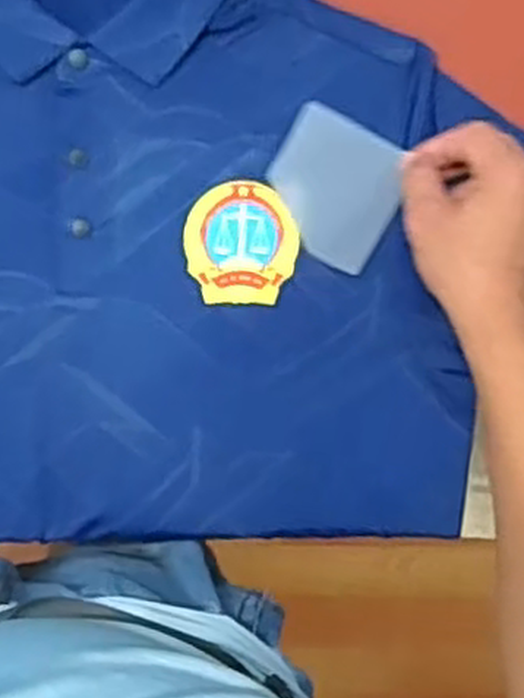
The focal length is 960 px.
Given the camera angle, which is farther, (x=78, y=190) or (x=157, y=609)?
(x=78, y=190)

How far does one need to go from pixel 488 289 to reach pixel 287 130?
183 millimetres

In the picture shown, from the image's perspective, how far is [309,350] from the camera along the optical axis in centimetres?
65.4

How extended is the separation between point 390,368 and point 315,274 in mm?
82

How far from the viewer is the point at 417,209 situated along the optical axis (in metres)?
0.588

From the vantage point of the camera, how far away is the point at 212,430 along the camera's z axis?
0.646 meters

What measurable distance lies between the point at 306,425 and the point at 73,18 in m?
0.301

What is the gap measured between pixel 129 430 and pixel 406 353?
7.62 inches

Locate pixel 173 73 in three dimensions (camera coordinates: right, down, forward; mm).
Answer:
(-57, -174, 631)

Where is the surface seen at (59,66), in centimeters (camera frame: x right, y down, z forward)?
(-12.9, -17.8, 62.3)

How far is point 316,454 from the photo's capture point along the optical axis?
66.2 centimetres

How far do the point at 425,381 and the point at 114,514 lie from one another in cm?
22.9

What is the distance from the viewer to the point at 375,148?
0.630 meters

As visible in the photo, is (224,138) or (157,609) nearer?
(157,609)

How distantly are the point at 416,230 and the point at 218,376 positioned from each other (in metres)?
0.161

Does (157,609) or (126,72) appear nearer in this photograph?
(157,609)

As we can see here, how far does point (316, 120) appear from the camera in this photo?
0.633 m

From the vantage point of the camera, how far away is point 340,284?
649 mm

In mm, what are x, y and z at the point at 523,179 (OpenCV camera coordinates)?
(147, -94, 565)

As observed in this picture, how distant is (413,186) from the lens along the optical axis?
0.606 meters

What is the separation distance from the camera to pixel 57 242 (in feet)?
2.066
